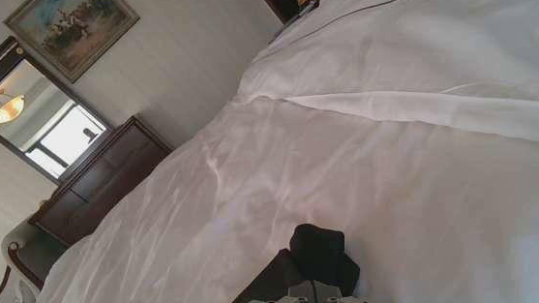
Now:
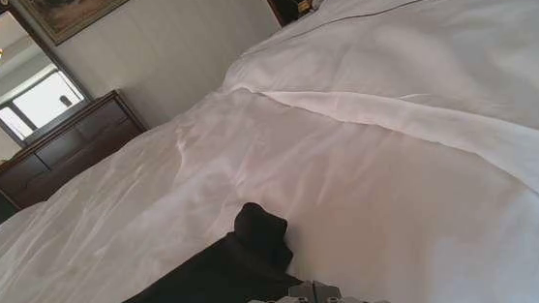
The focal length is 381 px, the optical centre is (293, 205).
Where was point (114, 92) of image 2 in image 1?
[133, 118]
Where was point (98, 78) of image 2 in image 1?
[116, 107]
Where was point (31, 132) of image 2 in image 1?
[63, 169]
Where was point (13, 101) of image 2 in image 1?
[40, 142]
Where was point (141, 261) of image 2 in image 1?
[204, 289]
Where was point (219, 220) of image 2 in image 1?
[272, 238]
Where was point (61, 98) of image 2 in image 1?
[84, 131]
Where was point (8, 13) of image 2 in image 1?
[24, 60]
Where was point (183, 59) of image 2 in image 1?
[192, 73]
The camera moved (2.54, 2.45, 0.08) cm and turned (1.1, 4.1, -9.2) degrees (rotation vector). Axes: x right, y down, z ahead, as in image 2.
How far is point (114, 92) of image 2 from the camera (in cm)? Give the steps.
In image 1: (133, 118)
Lens distortion: small
Corrected for the turn = (133, 118) rotated by (-1.1, -4.1, 9.2) degrees = (117, 96)
Shift in y = 96 - 92 = 4 px, too small to triangulate
Estimated depth ~ 288.5 cm
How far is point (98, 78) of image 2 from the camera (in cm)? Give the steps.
In image 1: (116, 107)
Lens distortion: small
Corrected for the turn = (116, 107) rotated by (-1.1, -4.1, 9.2) degrees = (101, 81)
Shift in x = 101 - 98 = 3 px, too small to triangulate
Estimated depth ~ 323.3 cm
